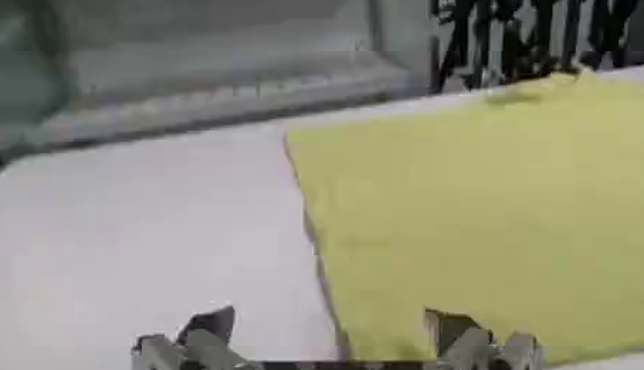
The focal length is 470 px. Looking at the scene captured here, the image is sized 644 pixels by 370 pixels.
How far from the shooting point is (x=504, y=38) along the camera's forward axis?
44.97 inches

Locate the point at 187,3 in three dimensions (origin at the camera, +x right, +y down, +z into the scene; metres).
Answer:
(-0.377, -0.508, 1.313)

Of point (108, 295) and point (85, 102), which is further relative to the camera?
point (85, 102)

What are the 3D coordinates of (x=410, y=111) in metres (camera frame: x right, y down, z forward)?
(0.114, -0.095, 0.619)

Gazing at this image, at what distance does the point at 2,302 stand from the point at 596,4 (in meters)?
1.562

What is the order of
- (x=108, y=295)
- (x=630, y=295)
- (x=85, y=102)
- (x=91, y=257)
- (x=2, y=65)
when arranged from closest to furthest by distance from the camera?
(x=630, y=295) → (x=108, y=295) → (x=91, y=257) → (x=2, y=65) → (x=85, y=102)

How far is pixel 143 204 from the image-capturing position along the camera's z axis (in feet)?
1.459

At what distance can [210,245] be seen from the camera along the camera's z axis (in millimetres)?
361

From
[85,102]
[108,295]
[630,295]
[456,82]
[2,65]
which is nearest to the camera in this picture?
[630,295]

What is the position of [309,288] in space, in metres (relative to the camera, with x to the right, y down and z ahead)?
(-0.008, 0.066, 0.297)

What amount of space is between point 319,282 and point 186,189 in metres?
0.225

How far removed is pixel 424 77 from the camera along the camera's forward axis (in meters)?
1.051

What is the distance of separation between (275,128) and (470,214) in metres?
0.326

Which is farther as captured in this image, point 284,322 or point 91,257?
point 91,257

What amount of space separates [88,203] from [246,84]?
0.775 m

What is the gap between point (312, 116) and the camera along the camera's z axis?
638 mm

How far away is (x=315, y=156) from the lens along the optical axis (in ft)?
1.650

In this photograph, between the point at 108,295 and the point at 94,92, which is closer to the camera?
the point at 108,295

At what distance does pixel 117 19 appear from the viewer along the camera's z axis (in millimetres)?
1299

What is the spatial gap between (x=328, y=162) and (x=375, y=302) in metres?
0.230

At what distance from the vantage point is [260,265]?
0.328 metres

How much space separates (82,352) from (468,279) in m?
0.234

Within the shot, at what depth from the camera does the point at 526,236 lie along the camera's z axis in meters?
0.325
